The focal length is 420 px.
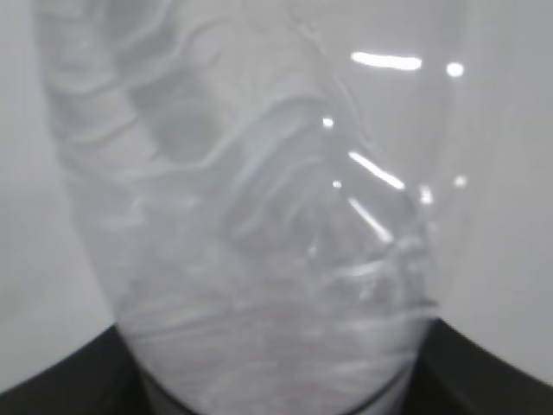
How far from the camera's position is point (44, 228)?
271 mm

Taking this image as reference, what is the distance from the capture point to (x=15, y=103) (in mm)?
289

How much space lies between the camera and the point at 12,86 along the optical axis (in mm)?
293

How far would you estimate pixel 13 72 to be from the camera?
297mm

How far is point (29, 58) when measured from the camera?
12.12 inches

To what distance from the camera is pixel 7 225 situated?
254 millimetres

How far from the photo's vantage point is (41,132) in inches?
11.70

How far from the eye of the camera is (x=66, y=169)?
29.2 cm

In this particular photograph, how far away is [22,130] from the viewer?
0.937ft
